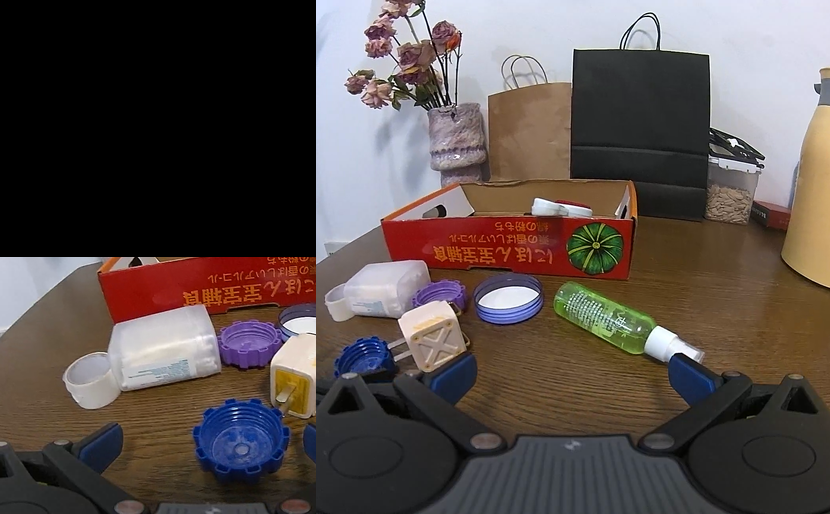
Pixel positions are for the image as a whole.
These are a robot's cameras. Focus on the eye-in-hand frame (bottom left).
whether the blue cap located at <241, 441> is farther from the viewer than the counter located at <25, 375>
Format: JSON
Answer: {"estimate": false}
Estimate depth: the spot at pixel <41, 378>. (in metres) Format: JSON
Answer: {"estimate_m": 0.286}
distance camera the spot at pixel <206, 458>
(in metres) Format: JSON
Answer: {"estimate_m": 0.135}
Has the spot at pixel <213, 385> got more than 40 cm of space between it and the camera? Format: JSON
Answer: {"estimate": false}
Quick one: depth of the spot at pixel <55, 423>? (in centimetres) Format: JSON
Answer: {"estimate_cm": 22.6}
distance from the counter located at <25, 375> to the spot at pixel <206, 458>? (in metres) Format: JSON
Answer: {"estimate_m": 0.244}
